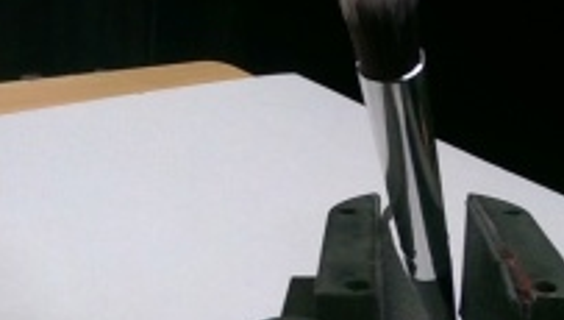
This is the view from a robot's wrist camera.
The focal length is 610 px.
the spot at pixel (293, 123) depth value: 50.3 cm.
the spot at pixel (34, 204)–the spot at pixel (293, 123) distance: 22.6 cm.
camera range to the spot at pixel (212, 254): 31.6 cm.
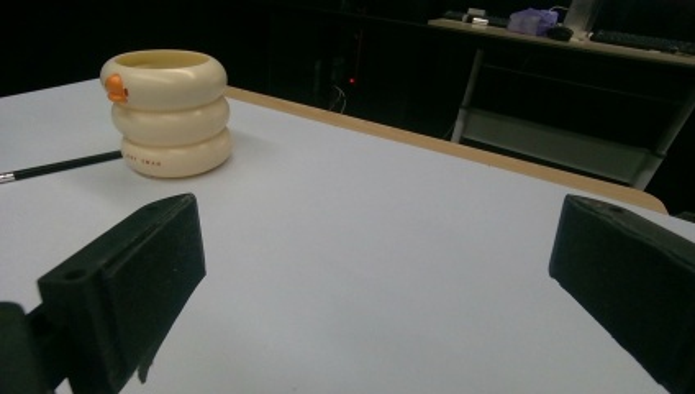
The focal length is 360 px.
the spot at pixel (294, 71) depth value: 166.5 cm.
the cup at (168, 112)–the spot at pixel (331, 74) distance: 169.6 cm.
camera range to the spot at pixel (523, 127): 151.7 cm.
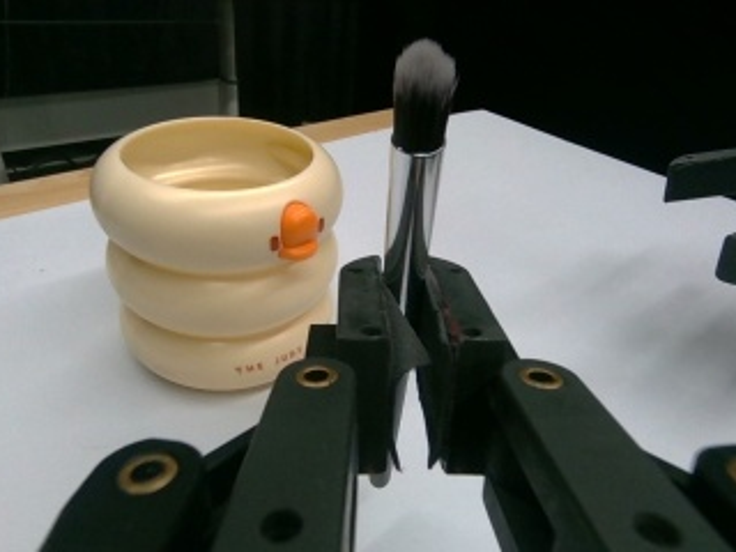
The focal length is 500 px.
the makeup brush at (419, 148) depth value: 8.4 cm.
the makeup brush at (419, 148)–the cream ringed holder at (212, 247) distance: 11.2 cm.
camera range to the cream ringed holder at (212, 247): 17.5 cm.
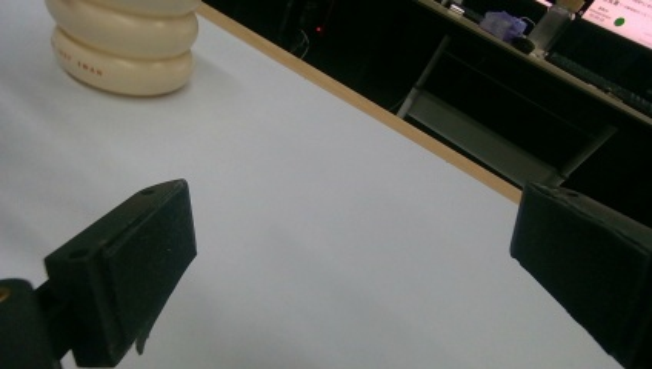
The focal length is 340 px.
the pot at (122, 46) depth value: 23.4 cm.
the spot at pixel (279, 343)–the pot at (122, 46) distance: 22.4 cm.
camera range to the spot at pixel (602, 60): 131.5 cm.
